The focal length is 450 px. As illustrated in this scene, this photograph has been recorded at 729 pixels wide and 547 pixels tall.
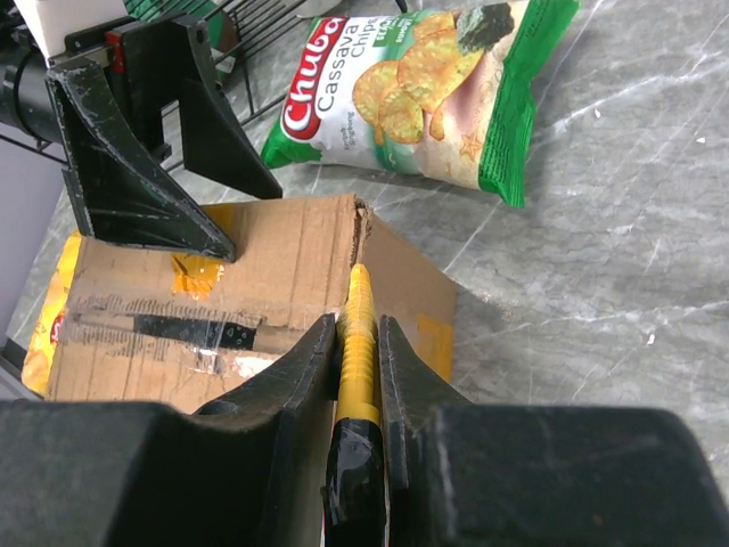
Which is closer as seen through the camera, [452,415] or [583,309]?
[452,415]

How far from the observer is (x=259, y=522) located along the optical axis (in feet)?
0.20

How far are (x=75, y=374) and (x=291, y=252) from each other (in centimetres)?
19.3

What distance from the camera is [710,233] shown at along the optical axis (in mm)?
313

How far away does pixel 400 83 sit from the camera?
36.0cm

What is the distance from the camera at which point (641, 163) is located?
1.127ft

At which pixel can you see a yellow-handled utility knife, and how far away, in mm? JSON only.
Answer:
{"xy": [360, 299], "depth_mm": 151}

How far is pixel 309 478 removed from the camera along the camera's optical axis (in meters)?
0.08

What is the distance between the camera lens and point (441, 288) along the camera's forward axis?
346 mm

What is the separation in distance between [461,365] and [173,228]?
243 mm

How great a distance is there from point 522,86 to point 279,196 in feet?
0.68

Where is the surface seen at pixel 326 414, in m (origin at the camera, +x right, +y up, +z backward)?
(-0.011, -0.034, -0.107)

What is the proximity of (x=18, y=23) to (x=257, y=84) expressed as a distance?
337 millimetres

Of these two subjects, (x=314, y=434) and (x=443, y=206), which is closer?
(x=314, y=434)

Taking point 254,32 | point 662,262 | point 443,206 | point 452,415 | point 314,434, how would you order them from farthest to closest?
point 254,32 > point 443,206 > point 662,262 > point 314,434 > point 452,415

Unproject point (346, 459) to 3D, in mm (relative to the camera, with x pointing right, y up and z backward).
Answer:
(-5, -37, -87)

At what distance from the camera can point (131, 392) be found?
28.3 centimetres

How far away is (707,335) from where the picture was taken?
0.985 ft
